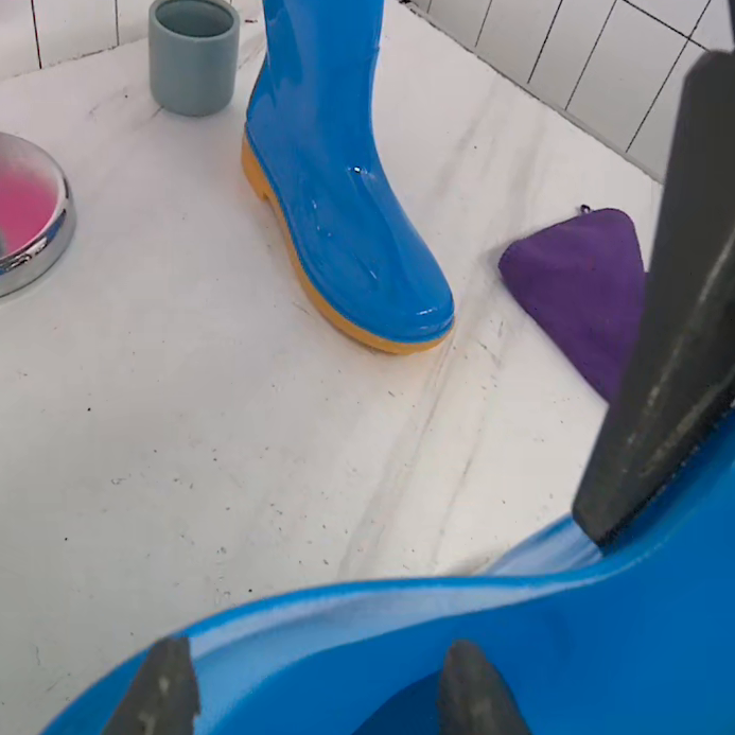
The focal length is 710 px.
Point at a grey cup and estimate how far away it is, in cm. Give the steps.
Position in the image: (193, 54)
Edges: (149, 51), (239, 57)
Size in pixels = sqrt((239 - 149)**2 + (57 - 51)**2) = 90 px
Real size ~ 7.2 cm
Distance from the camera = focal length * real size / size in pixels = 710 * 7.2 / 90 = 56.8 cm
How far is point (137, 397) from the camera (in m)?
0.425
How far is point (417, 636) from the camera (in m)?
0.108
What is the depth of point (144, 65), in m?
0.640
